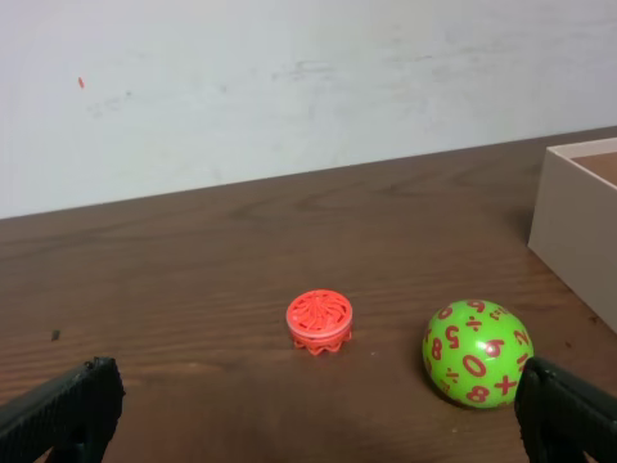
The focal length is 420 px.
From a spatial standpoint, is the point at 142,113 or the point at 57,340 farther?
the point at 142,113

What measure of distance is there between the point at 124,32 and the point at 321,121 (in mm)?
265

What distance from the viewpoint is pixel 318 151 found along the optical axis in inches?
23.45

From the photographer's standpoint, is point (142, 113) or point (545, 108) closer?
point (142, 113)

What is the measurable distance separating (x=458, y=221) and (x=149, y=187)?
16.40 inches

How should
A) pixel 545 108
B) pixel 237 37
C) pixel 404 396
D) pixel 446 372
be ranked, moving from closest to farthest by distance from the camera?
pixel 446 372, pixel 404 396, pixel 237 37, pixel 545 108

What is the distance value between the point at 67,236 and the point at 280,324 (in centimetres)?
34.1

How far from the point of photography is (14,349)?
1.187ft

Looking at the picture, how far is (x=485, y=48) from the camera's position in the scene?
1.807ft

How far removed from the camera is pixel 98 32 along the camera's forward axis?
49.2 cm

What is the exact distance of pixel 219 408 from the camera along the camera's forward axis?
0.944 ft

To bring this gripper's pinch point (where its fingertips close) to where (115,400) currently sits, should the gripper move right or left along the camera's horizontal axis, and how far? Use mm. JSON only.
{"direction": "left", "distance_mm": 44}

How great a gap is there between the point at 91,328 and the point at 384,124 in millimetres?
440

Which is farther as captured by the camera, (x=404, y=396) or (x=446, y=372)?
(x=404, y=396)

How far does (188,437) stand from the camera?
10.67 inches

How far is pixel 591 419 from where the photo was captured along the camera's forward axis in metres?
0.072

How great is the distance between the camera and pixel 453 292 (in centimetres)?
36.1

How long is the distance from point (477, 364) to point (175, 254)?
33.9 centimetres

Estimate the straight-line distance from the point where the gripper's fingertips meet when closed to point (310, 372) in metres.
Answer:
0.222

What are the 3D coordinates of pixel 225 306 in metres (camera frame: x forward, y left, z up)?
(0.379, 0.075, -0.068)

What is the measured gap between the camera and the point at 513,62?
56.5 centimetres

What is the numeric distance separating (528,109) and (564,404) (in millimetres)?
623

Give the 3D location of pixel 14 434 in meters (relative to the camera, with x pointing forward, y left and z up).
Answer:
(0.066, 0.046, -0.032)

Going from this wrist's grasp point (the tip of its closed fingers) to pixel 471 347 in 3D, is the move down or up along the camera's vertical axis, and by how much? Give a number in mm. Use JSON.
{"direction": "down", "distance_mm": 32}

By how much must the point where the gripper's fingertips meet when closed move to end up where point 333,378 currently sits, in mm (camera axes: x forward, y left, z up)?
(203, -18, -71)

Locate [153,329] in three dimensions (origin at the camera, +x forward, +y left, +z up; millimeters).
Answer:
(364, 135, -86)

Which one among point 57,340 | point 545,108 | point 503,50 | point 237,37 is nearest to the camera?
point 57,340
